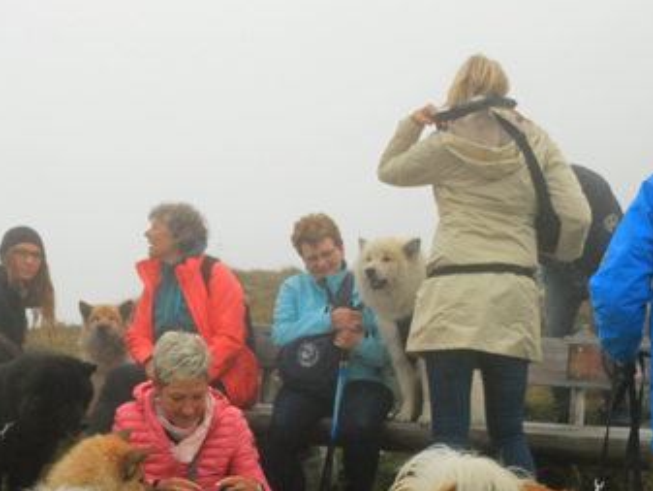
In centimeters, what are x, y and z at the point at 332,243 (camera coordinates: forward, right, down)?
(495, 4, 0)

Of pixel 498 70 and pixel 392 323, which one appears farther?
pixel 392 323

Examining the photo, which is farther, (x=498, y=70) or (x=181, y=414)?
(x=498, y=70)

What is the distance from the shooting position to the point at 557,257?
408 centimetres

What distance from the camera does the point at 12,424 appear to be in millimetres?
4054

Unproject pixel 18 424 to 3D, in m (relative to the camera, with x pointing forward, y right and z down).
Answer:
(4.06, -1.60, 0.93)

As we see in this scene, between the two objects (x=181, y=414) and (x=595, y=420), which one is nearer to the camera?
(x=181, y=414)

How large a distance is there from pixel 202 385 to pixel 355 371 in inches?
61.3

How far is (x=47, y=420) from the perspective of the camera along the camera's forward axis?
410cm

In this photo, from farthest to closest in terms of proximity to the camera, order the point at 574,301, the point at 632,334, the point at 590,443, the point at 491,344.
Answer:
the point at 574,301 → the point at 590,443 → the point at 491,344 → the point at 632,334

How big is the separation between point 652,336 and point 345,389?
2210 mm

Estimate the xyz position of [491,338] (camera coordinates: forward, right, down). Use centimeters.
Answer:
(361, 74, 43)

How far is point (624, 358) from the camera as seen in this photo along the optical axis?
2924 millimetres

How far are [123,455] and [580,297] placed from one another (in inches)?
143

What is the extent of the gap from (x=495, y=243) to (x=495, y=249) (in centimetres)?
3

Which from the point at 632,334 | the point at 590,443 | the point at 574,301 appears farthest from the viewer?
the point at 574,301

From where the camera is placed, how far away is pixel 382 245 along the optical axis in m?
5.58

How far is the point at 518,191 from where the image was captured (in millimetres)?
3853

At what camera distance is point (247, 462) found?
348cm

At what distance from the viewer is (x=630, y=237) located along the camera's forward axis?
2740 mm

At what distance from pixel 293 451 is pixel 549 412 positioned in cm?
253

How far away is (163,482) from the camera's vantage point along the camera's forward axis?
3.09 meters

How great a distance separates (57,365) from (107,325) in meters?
2.71
